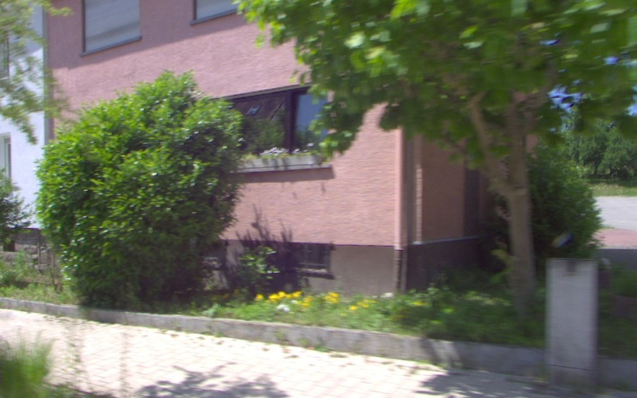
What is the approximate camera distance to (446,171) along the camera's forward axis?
28.7 ft

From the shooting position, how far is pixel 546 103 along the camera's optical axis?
5661mm

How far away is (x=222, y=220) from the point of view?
7.73m

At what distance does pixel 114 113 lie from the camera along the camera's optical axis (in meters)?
7.66

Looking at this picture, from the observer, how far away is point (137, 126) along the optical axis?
295 inches

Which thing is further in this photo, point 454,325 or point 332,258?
point 332,258

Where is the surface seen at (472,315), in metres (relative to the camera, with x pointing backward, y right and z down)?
(-6.05, 1.70, 1.27)

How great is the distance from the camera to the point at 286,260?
902 centimetres

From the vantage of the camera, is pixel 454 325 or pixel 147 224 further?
pixel 147 224

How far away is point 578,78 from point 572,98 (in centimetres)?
231

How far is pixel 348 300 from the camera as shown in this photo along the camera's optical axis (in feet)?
26.0

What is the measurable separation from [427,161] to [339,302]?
252cm

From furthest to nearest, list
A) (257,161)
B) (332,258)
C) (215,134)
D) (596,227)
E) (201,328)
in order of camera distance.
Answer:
(596,227) > (257,161) > (332,258) > (215,134) > (201,328)

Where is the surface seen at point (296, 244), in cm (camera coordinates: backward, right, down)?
(-895, -39, 75)

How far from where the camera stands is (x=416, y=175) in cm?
789

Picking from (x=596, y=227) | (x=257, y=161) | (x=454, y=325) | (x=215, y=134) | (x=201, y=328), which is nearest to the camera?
(x=454, y=325)

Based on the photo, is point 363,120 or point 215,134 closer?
point 363,120

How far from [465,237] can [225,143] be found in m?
4.62

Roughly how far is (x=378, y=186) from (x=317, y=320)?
2.97 metres

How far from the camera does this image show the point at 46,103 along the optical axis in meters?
4.38

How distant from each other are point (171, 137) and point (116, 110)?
0.99 metres

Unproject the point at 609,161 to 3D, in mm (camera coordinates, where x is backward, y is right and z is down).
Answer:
(-75161, 38434, -4637)

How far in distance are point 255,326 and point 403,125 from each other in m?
2.66
